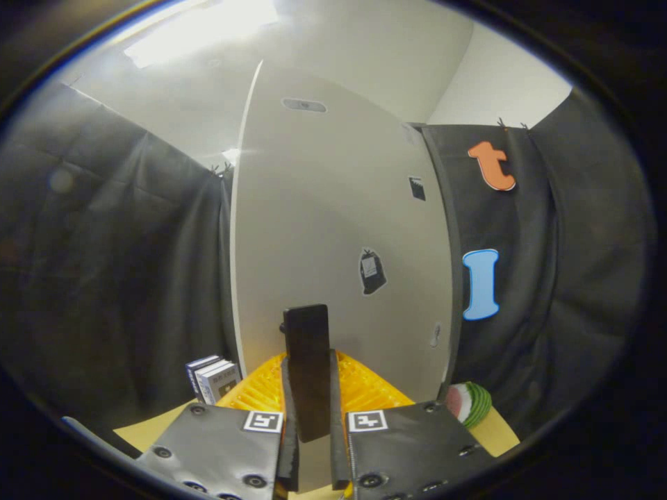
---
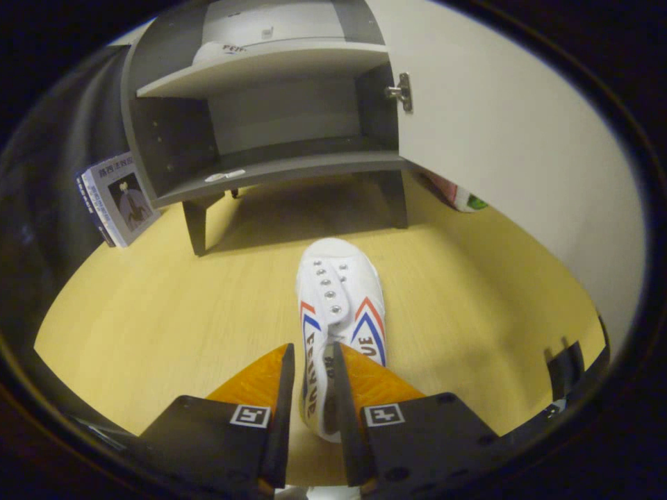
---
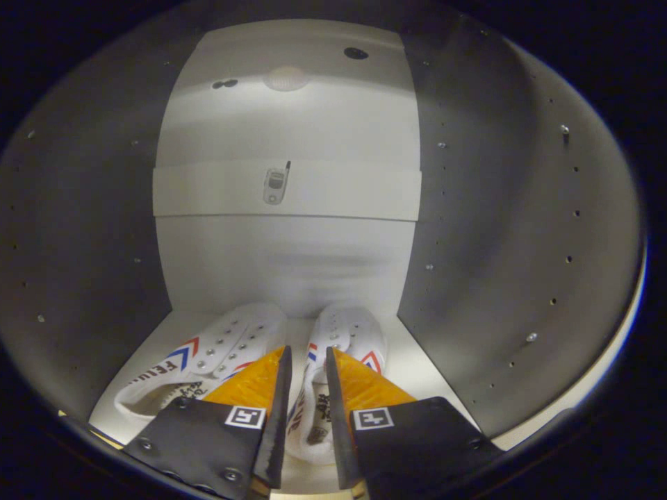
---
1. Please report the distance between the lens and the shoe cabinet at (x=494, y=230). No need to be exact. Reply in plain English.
15 cm or so.
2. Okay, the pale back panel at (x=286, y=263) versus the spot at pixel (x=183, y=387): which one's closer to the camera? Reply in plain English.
I'd say the spot at pixel (x=183, y=387).
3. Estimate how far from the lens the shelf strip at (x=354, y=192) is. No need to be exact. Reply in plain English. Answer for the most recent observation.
I'd estimate 26 cm.
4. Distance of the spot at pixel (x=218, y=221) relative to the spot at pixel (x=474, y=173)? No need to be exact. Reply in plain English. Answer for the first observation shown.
Around 125 cm, point to point.
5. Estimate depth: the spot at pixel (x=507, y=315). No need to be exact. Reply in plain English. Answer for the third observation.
Around 12 cm.
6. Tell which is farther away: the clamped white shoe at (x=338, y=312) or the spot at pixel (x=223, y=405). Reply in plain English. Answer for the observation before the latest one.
The clamped white shoe at (x=338, y=312), by depth.
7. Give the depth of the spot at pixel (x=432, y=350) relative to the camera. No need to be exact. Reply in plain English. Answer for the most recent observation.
Looks like 21 cm.
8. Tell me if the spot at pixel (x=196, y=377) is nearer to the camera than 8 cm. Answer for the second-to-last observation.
Nope
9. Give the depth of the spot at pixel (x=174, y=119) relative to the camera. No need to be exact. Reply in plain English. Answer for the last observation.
That's 19 cm.
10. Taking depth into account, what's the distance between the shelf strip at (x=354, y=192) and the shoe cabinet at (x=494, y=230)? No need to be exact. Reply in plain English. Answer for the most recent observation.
Looks like 16 cm.
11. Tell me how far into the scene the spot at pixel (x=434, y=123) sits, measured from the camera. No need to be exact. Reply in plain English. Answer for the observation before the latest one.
Its depth is about 17 cm.
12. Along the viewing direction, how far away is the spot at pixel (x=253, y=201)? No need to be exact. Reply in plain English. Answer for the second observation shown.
49 cm or so.
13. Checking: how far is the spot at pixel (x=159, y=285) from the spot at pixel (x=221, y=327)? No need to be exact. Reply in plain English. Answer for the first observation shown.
I get 41 cm.
